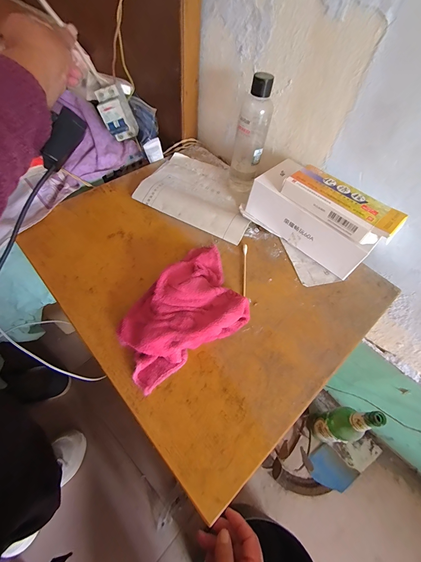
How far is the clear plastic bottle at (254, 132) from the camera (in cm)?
39.8
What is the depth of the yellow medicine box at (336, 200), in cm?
33.8
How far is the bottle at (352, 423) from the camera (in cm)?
62.7
